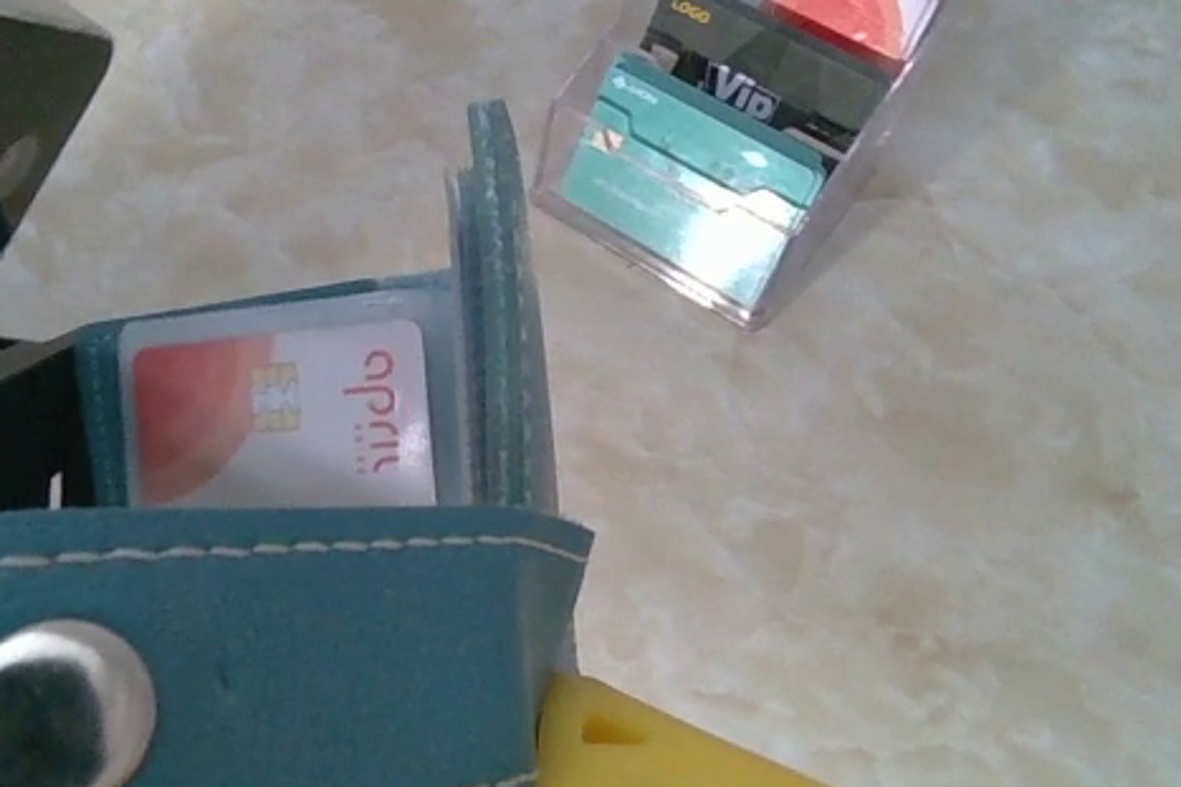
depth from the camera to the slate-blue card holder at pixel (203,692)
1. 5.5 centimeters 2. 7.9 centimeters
1
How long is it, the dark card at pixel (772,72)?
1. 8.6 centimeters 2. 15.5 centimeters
1
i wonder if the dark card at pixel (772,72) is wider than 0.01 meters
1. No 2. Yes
2
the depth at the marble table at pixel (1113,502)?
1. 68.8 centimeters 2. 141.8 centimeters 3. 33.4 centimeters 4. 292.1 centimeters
3
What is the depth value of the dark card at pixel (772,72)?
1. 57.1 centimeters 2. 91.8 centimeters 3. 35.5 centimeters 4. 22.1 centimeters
3
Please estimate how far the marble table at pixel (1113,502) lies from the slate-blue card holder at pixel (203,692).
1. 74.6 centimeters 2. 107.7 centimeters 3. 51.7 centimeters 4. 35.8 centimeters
4
